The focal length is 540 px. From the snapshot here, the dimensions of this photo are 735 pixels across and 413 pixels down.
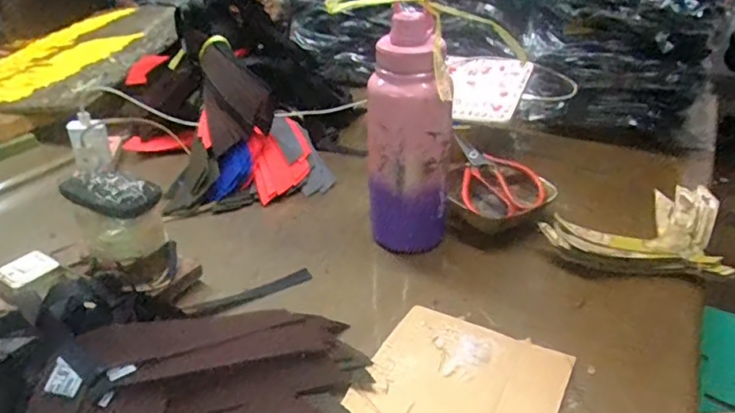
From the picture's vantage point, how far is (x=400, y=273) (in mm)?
611

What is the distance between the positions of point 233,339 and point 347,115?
0.602 meters

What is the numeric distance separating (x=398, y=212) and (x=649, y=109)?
1.617ft

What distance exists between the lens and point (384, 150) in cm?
58.5

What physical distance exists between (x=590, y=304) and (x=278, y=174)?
0.437m

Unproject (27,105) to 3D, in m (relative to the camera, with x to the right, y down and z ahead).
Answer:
(-0.588, -0.174, 0.943)

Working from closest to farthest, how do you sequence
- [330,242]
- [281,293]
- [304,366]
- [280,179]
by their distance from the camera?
[304,366] → [281,293] → [330,242] → [280,179]

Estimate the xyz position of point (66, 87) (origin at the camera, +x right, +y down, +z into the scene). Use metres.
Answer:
(-0.531, -0.210, 0.961)

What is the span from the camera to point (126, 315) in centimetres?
45.5

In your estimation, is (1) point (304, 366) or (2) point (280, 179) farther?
(2) point (280, 179)

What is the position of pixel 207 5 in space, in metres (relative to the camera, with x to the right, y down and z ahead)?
(-0.237, -0.298, 0.810)

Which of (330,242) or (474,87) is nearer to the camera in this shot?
(330,242)

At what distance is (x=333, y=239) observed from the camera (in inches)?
26.53

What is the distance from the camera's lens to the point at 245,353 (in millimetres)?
450

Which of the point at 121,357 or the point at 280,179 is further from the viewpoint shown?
the point at 280,179

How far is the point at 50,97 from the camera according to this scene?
94.2 cm

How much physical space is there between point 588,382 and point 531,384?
0.050 metres

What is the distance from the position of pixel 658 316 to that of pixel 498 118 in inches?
14.22

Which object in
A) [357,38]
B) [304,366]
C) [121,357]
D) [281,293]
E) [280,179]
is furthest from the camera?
[357,38]

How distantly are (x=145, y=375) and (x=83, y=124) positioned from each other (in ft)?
1.697

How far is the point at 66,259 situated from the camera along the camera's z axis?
0.616m

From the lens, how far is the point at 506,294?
0.565 m

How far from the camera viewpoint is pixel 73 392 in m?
0.387
